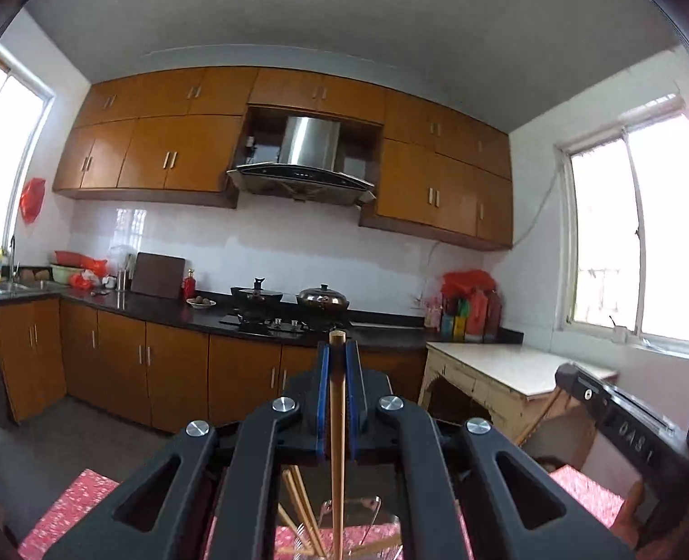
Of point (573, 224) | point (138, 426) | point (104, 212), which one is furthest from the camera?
point (104, 212)

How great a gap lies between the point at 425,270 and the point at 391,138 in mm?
967

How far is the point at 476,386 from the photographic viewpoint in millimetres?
918

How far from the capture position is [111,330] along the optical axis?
109.3cm

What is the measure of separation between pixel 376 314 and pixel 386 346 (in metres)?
0.553

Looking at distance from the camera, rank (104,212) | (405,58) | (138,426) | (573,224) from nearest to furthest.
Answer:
(138,426)
(573,224)
(405,58)
(104,212)

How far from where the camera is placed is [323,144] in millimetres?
1550

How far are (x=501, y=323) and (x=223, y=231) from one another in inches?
81.24

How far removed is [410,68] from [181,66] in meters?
1.630

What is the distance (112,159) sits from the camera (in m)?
1.227

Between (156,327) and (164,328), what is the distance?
0.046 m

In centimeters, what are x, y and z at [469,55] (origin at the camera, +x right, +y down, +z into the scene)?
(78.4, -138.6, 118.2)

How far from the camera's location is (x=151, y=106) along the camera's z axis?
4.129 feet

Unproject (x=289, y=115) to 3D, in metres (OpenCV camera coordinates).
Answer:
(-0.343, -1.035, 1.514)

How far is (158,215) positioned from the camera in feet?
5.371

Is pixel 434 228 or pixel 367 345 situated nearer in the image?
pixel 367 345

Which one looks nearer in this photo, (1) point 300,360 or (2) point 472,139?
(1) point 300,360

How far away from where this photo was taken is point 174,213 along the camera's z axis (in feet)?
5.448

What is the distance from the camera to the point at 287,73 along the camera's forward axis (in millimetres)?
1429

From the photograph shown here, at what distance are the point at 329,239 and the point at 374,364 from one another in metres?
0.896

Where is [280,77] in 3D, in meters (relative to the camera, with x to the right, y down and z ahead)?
(-0.402, -1.308, 1.422)

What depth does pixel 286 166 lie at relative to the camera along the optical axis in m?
1.368
